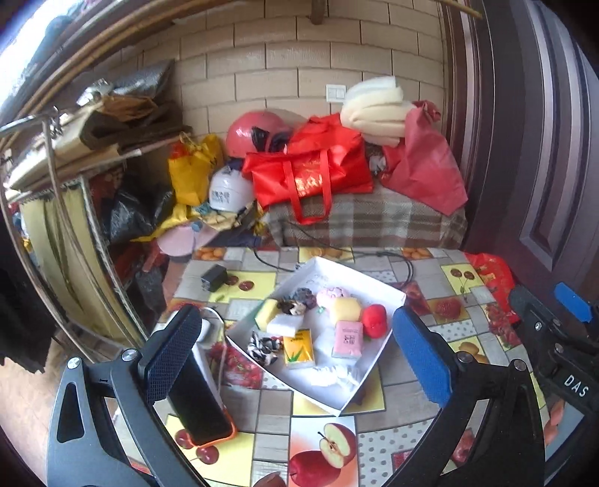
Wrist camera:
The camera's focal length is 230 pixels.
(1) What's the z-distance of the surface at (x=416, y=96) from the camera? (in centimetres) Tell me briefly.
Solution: The estimated depth of the surface at (x=416, y=96) from the camera is 78 centimetres.
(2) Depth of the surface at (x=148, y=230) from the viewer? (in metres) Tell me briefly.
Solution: Along the camera's viewing axis, the surface at (x=148, y=230) is 0.81 metres out.
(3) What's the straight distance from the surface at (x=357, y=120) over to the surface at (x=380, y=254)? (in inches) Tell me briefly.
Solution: The estimated distance from the surface at (x=380, y=254) to the surface at (x=357, y=120) is 17 inches.
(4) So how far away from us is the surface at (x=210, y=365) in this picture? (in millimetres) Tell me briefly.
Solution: The surface at (x=210, y=365) sits 378 millimetres from the camera.
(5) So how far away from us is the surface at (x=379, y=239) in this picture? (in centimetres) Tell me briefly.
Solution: Relative to the camera, the surface at (x=379, y=239) sits at a depth of 77 centimetres.
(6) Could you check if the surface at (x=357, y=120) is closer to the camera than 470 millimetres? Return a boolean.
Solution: False
